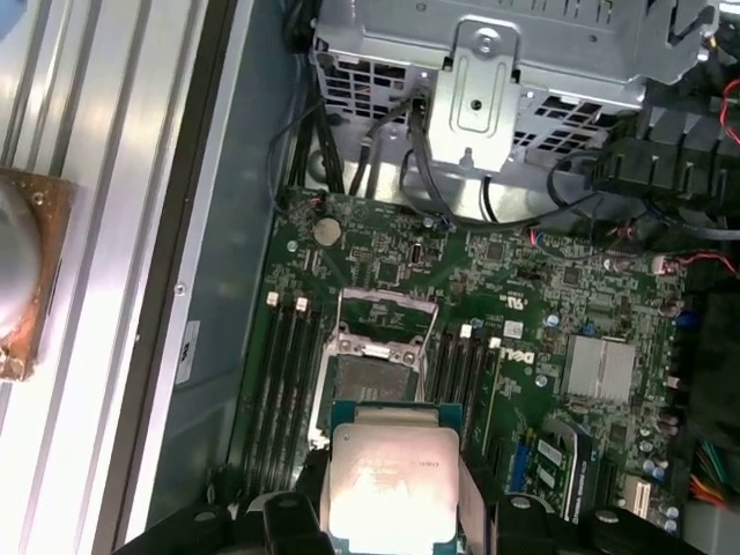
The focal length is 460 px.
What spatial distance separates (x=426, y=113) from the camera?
270 mm

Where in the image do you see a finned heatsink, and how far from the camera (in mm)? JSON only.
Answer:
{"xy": [600, 370], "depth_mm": 320}

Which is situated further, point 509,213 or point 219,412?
point 509,213

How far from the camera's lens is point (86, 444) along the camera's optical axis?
1.143 ft

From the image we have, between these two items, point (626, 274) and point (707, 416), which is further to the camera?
point (626, 274)

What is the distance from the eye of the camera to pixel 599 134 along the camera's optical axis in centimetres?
30.3

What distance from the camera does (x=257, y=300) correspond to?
0.331 m

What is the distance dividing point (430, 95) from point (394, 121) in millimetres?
75

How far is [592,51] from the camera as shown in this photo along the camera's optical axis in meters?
0.259

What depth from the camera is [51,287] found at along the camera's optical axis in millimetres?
350

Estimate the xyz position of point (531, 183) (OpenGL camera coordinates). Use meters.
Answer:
(0.126, 0.076, -0.352)

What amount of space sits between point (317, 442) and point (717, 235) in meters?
0.281

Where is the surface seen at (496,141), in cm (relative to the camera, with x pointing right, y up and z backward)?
(7.2, 7.9, -25.7)

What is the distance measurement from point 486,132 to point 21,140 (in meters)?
0.357

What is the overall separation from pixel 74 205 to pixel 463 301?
1.015 feet

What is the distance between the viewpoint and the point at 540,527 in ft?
0.322

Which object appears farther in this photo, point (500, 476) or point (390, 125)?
point (390, 125)

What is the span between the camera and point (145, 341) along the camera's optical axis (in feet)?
0.596
